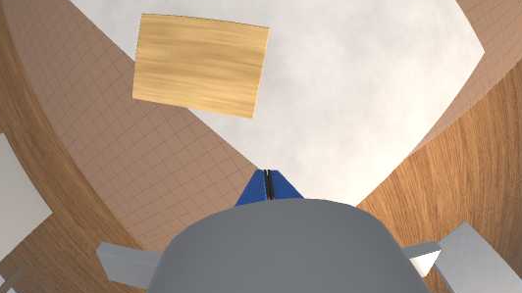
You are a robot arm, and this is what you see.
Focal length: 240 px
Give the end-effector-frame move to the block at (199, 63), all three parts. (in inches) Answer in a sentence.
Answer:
My fingers reach the block at (199, 63) once I move 1.6 inches left, 2.5 inches up and 0.8 inches forward.
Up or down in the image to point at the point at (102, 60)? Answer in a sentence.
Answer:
To point straight at the point at (102, 60), the robot's hand shifts in its camera picture up.
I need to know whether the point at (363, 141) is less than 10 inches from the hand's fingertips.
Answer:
Yep
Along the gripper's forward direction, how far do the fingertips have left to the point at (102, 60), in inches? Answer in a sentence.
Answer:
Projected onto the approach axis, the distance from the fingertips to the point at (102, 60) comes to 2.7 inches.
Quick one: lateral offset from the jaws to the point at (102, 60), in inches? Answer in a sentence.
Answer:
The lateral move that lines the hand up with the point at (102, 60) is 5.8 inches left.
